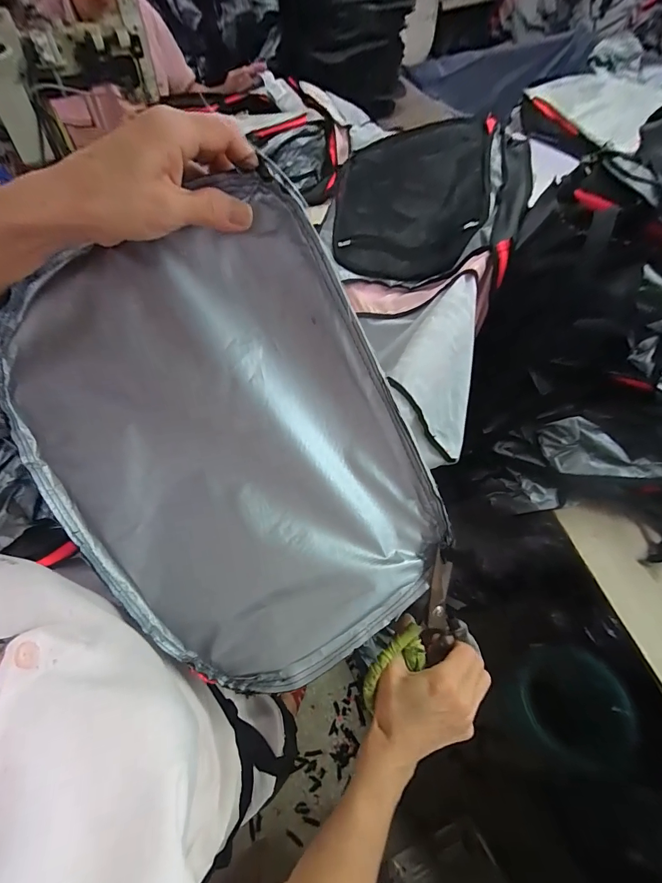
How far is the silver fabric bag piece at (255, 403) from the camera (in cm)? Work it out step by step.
Endpoints: (87, 248), (312, 681)
Actual size ≈ 39.9 cm
Size in pixels = √((312 − 87)² + (681 − 248)²) = 488 px
Focal length ≈ 370 px
Distance = focal length × actual size ÷ size in pixels = 370 × 39.9 ÷ 488 = 30.3 cm
